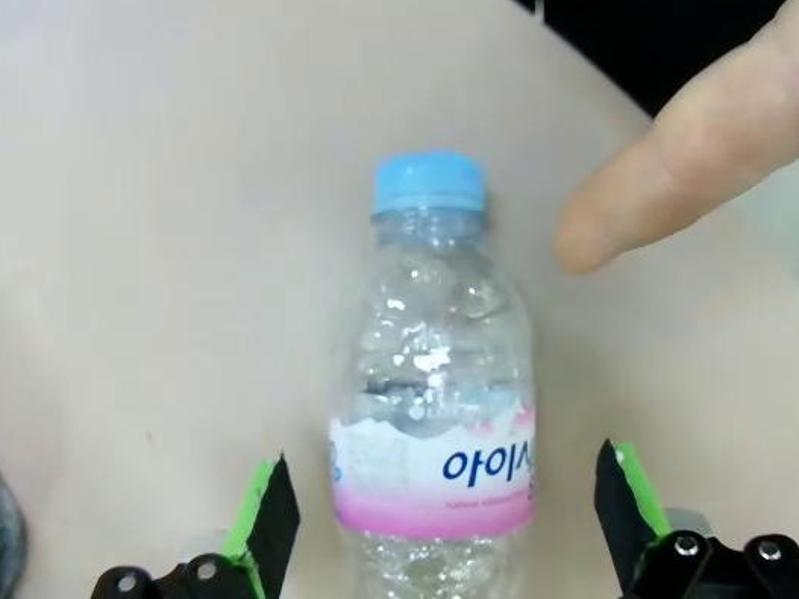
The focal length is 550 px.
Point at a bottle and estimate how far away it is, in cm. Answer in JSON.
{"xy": [432, 428], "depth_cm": 12.5}
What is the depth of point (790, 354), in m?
0.176
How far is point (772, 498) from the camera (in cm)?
17.6
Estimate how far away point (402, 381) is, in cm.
13.1
